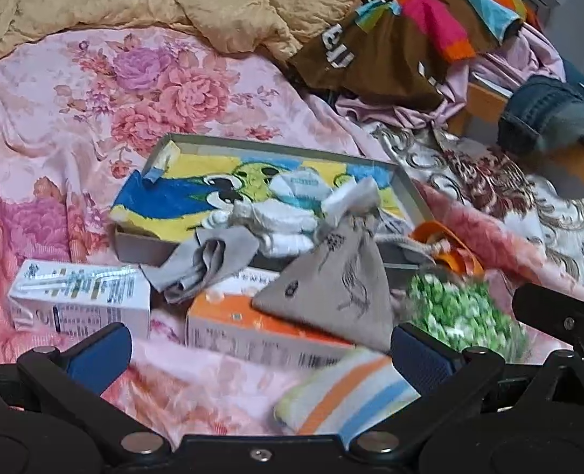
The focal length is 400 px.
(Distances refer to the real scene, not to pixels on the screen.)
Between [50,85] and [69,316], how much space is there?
20.52 inches

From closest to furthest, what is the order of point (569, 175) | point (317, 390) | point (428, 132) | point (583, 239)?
1. point (317, 390)
2. point (583, 239)
3. point (569, 175)
4. point (428, 132)

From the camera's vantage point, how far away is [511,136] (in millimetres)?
568

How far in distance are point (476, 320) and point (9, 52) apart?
2.902 feet

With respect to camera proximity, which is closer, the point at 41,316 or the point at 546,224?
the point at 41,316

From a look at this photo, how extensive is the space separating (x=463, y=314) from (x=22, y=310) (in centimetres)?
37.4

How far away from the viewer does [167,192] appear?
49.4 cm

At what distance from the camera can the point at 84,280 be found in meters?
0.287

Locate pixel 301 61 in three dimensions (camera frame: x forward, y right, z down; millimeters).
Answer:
(780, 25, -361)

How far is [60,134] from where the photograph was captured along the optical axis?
469mm

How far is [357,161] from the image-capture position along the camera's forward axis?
61.5 centimetres

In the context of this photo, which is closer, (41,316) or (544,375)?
(544,375)

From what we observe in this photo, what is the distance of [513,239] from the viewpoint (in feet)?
1.488

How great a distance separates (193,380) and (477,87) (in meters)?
0.725

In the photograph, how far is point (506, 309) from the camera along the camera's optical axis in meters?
0.352

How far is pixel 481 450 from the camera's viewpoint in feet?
0.181

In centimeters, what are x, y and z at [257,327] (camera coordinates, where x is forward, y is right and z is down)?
(29.8, -2.5, 6.8)

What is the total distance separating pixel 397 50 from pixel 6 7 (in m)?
0.829

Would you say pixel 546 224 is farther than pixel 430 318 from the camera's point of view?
Yes

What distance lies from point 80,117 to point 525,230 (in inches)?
27.18

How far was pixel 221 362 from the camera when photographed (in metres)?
0.298

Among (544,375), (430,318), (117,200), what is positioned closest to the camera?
(544,375)

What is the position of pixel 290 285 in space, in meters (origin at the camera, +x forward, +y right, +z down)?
(0.312, -0.001, 0.037)
